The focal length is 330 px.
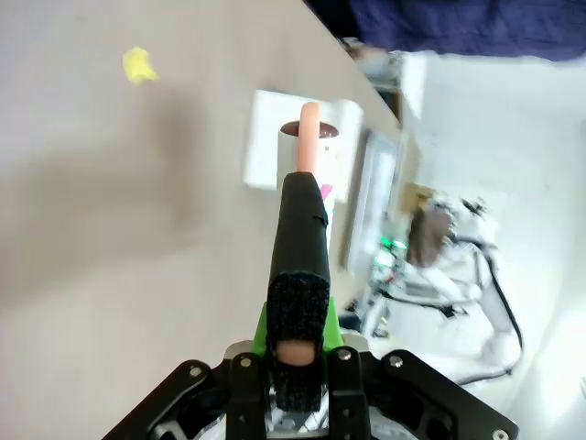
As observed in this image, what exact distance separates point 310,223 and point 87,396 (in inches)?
9.39

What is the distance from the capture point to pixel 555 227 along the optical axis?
2916 mm

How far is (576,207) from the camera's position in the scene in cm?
273.9

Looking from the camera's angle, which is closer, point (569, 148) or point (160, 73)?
point (160, 73)

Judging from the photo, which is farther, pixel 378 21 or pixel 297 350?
pixel 378 21

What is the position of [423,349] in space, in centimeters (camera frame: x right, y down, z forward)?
(151.1, 137.0, 367.9)

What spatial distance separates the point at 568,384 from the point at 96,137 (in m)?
3.39

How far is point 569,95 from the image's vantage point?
2355 mm

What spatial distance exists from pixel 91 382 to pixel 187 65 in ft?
0.88

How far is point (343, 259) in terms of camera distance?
792 millimetres

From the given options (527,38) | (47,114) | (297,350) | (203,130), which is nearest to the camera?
(297,350)

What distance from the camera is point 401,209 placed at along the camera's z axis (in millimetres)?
2412

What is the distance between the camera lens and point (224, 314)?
380 millimetres

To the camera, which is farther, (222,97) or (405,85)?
(405,85)

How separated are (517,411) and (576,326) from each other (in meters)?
1.50

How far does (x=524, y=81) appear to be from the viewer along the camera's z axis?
2.56 metres

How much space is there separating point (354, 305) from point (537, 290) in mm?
2496

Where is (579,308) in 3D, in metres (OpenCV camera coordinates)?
(2.636, 0.672, 2.265)

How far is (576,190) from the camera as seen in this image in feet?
8.95

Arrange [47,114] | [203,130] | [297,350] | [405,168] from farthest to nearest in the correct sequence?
[405,168] > [203,130] > [47,114] > [297,350]

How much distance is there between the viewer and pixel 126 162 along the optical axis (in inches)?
8.36

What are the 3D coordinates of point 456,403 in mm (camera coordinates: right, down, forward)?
(46, 49, 81)

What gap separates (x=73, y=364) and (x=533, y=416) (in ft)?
12.90
